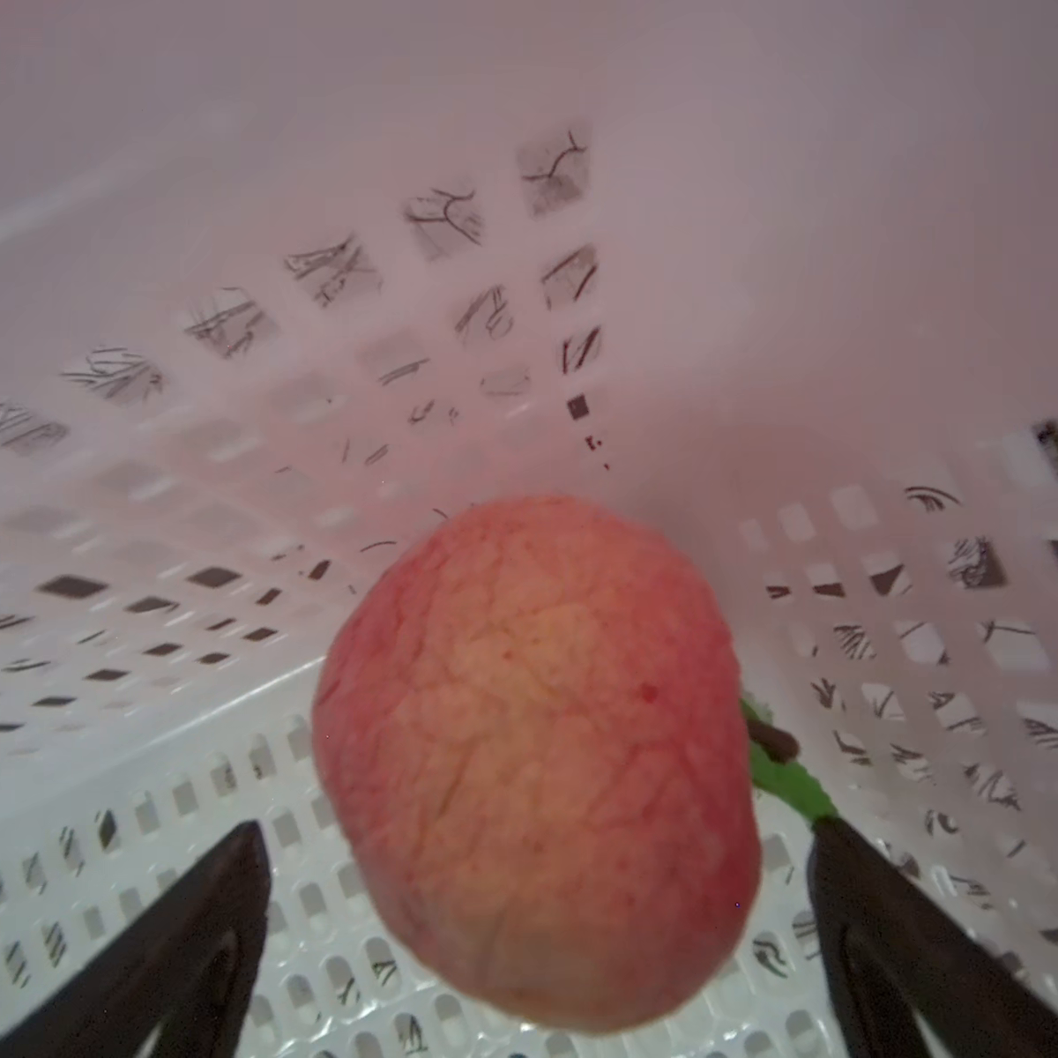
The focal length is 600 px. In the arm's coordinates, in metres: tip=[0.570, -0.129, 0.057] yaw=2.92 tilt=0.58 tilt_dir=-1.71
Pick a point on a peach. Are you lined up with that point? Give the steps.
Peach: pixel (535, 760)
Going straight down, the gripper lands at: (540, 858)
Gap right in the image ≈ 0.001 m
Gap up in the image ≈ 0.022 m
Image right, in the arm's axes = (cos(yaw), sin(yaw)) = (cos(2.92), sin(2.92)) = (-0.976, 0.220)
Image up, in the arm's axes = (-sin(yaw), cos(yaw)) = (-0.220, -0.976)
Move = gap right × image right + gap up × image up = 0.001 × (-0.976, 0.220) + 0.022 × (-0.220, -0.976) = (-0.006, -0.021) m
New position = tip + move = (0.570, -0.129) + (-0.006, -0.021) = (0.564, -0.150) m
Length of the move = √((-0.006)² + (-0.021)²) = 0.022 m
Lined up (within 0.02 m)? 0.022 ≥ 0.02, so no
